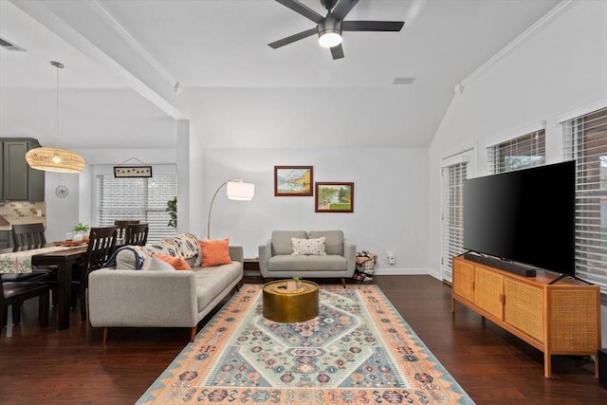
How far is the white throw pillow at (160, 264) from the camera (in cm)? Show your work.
Edge pixels: (141, 268), (175, 269)
Actual span ≈ 32.7 cm
Apparent span = √((175 - 141)² + (269 - 268)²) = 34 px
Focal length ≈ 310 px
Depth = focal length × actual span / apparent span = 310 × 32.7 / 34 = 298.1 cm
